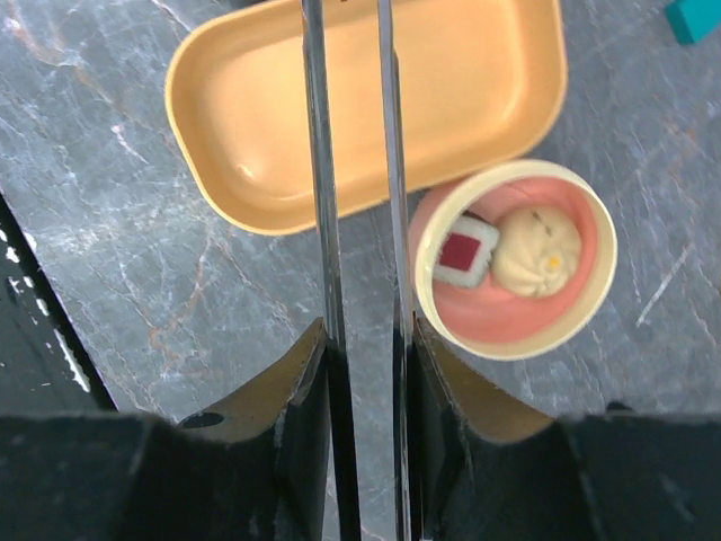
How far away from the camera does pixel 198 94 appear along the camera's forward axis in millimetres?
248

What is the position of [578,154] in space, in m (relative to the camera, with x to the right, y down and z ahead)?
(0.137, -0.073, 0.301)

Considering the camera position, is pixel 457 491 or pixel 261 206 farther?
pixel 261 206

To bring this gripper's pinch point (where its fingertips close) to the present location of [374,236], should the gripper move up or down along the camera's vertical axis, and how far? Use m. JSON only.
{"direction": "up", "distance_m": 0.039}

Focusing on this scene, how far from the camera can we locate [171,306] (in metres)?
0.30

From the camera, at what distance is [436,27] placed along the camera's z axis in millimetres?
259

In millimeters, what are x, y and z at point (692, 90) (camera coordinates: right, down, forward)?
(208, -112, 295)

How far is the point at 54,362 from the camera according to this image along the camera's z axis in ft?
0.99

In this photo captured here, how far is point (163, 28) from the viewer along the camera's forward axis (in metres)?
0.25

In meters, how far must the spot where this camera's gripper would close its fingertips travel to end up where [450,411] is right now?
0.07

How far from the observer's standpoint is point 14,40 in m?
0.24

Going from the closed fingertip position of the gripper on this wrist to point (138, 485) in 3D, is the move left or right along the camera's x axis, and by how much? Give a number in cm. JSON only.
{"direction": "left", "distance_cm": 1.9}

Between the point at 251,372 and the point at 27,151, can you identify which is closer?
the point at 27,151

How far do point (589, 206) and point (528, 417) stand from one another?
0.753 feet

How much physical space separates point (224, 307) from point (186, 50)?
15.1 cm

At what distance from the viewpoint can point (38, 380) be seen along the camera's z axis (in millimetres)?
306

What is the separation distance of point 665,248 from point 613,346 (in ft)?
0.27

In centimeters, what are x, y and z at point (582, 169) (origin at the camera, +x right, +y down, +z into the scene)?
(14.2, -6.4, 30.5)

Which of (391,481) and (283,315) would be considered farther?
(391,481)

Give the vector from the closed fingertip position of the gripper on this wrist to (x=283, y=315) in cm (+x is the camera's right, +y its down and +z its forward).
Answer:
(-5.3, 1.1, 16.4)

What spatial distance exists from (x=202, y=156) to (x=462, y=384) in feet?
0.66

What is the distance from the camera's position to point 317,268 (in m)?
0.30

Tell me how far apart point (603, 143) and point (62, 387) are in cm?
37.3

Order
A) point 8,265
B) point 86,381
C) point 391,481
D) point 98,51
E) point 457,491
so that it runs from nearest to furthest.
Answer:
point 457,491, point 98,51, point 8,265, point 86,381, point 391,481

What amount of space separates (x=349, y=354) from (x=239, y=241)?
106mm

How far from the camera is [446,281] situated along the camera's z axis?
28.8cm

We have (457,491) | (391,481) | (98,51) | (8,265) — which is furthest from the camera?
(391,481)
